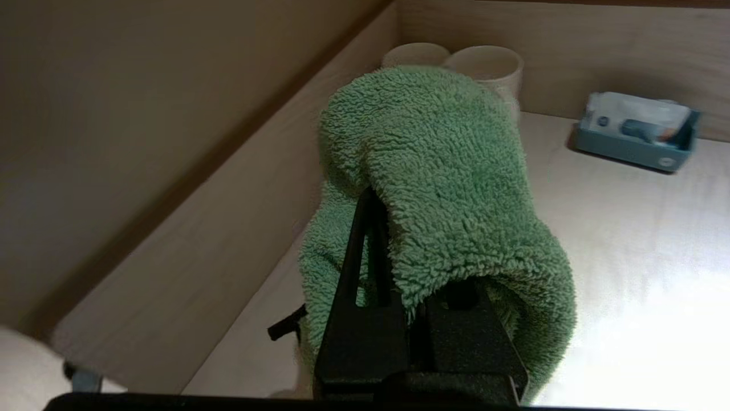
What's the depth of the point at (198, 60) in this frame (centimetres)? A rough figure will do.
28 cm.
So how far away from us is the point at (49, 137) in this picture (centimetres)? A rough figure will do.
21 cm.
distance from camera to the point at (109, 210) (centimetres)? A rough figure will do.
25 cm.
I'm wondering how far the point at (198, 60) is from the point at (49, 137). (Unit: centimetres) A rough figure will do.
11 cm.
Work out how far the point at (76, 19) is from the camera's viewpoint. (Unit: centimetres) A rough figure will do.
20 cm.
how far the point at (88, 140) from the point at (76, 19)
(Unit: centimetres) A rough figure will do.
7 cm.
